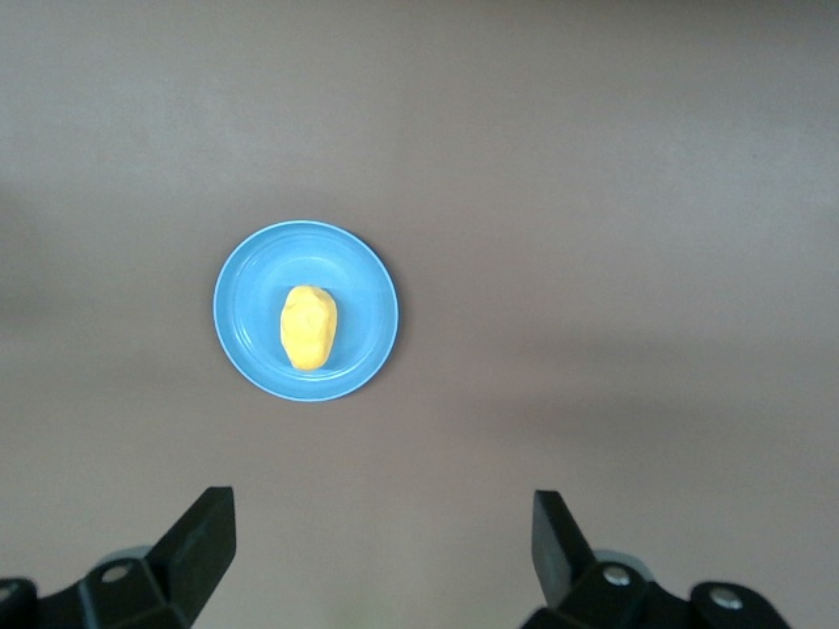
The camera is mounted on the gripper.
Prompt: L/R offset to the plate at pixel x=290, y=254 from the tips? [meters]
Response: 0.129 m to the left

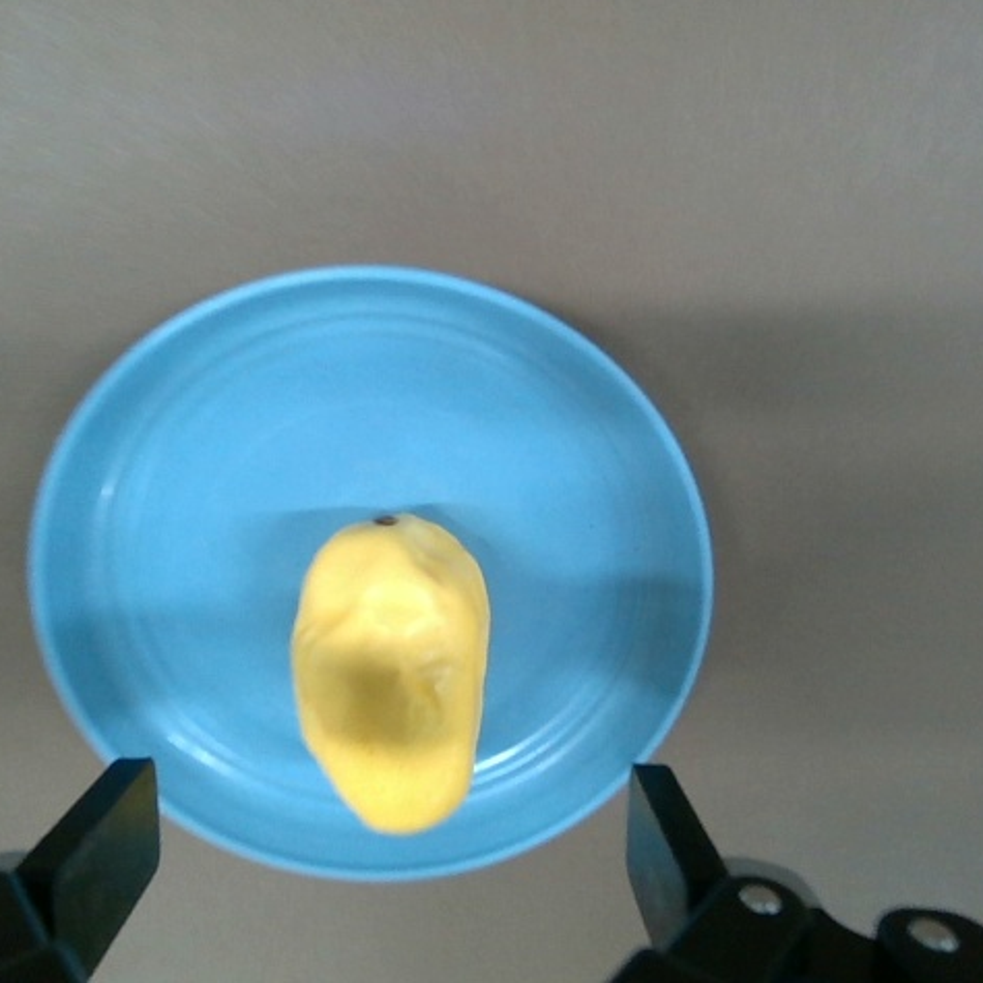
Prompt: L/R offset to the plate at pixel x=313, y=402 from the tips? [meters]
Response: 0.030 m to the left

